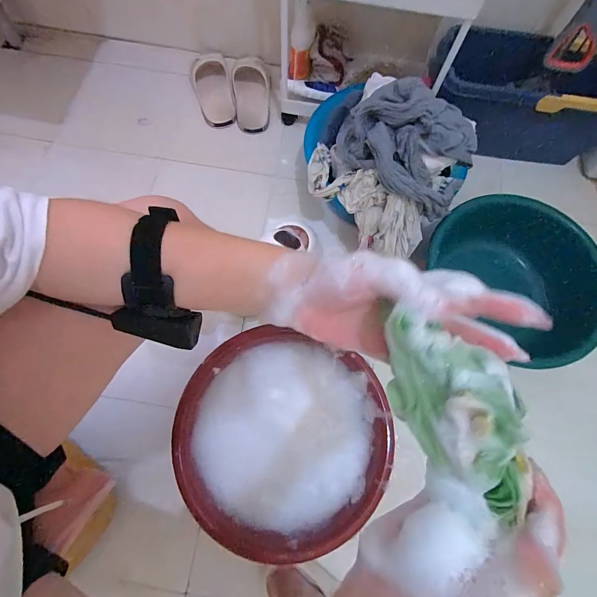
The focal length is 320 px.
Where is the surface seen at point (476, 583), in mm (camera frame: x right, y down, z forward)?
(87, 140, 157)

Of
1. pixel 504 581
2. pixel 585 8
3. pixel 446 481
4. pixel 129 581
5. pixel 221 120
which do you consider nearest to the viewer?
pixel 504 581

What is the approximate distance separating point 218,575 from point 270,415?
290 mm

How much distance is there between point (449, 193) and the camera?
662 mm

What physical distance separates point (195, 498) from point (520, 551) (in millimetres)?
504

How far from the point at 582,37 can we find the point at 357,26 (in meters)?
0.472

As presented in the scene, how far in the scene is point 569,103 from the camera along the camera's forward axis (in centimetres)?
68.4

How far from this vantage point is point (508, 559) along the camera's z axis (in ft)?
0.522

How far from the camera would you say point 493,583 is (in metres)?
0.155

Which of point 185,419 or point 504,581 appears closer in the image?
point 504,581

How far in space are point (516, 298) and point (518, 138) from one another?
80.2cm

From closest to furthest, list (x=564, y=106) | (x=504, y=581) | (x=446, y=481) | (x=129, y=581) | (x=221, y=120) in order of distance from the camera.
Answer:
(x=504, y=581)
(x=446, y=481)
(x=129, y=581)
(x=564, y=106)
(x=221, y=120)

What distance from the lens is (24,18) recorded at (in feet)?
2.954

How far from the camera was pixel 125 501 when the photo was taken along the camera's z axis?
23.40 inches

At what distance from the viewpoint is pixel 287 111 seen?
84.9 centimetres

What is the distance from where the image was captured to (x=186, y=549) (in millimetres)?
579

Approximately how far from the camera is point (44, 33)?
36.42 inches

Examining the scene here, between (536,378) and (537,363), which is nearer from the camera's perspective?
(537,363)

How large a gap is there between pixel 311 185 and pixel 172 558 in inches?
29.50

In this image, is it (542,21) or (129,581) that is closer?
(129,581)

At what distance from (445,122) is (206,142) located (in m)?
0.593

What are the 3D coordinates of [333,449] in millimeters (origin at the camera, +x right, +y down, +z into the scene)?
(63, 269, 569)

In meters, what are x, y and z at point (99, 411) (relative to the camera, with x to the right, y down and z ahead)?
(-0.385, 0.220, 0.622)
